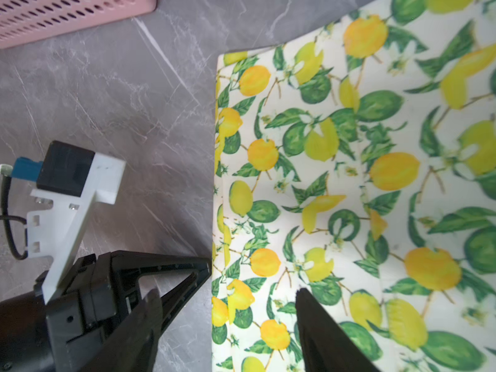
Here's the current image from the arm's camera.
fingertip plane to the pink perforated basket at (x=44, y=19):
10 inches.
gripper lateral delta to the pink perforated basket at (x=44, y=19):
9 inches to the left.
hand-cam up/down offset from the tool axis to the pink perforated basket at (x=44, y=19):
5 inches up.
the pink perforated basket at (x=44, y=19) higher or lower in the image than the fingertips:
Higher.
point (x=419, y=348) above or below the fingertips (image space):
Below.
